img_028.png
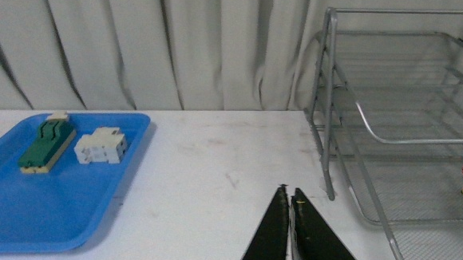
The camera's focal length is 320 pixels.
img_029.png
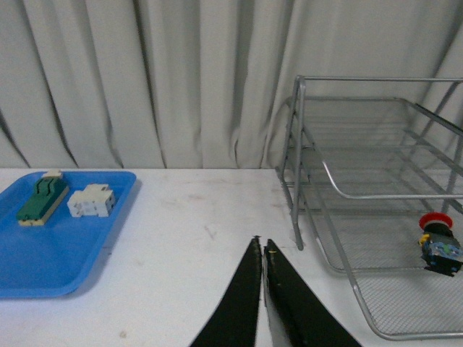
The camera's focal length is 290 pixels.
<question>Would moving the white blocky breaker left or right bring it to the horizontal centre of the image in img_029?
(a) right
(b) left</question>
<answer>(a)</answer>
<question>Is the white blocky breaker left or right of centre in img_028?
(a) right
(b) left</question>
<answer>(b)</answer>
